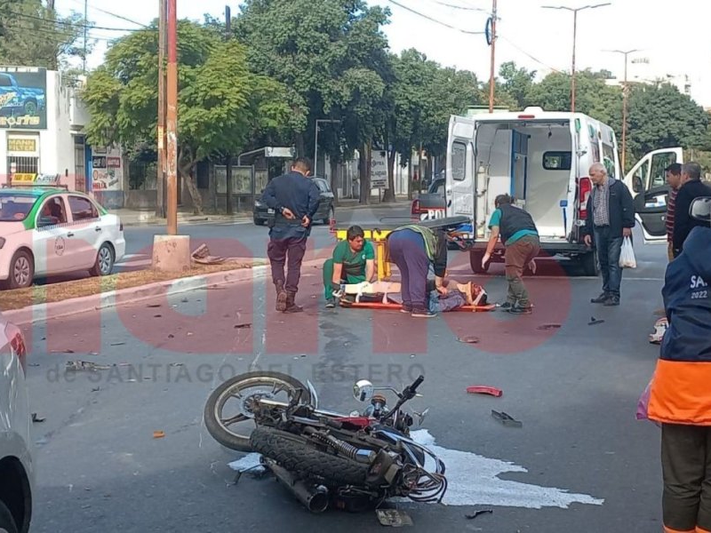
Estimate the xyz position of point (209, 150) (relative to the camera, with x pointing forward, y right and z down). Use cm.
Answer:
(3367, -532, -422)

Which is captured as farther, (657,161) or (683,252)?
(657,161)

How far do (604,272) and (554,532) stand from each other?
8015 millimetres

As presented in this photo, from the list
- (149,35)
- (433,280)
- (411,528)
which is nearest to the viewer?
(411,528)

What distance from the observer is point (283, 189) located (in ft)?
36.5

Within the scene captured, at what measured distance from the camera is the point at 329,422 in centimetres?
498

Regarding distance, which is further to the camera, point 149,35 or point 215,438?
point 149,35

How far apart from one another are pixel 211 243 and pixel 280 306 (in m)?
10.5

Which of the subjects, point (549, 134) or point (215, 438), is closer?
point (215, 438)

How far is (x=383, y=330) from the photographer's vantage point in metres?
10.3

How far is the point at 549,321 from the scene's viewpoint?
36.0 feet

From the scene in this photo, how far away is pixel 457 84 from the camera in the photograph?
180ft

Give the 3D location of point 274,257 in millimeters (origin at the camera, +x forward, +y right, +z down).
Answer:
(11297, -994, -114)

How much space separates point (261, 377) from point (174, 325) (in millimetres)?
5039

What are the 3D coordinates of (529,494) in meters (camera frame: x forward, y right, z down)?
(5.12, 0.97, 1.27)

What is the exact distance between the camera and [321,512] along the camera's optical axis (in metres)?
4.80

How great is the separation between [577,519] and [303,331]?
570 cm

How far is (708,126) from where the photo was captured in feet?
216

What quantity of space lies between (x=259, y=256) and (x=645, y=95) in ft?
186

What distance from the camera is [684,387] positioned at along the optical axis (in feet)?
12.0

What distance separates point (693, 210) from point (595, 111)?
6518 centimetres

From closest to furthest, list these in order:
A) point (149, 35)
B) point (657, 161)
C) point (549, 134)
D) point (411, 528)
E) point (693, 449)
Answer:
1. point (693, 449)
2. point (411, 528)
3. point (549, 134)
4. point (657, 161)
5. point (149, 35)

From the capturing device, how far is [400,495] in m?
4.74
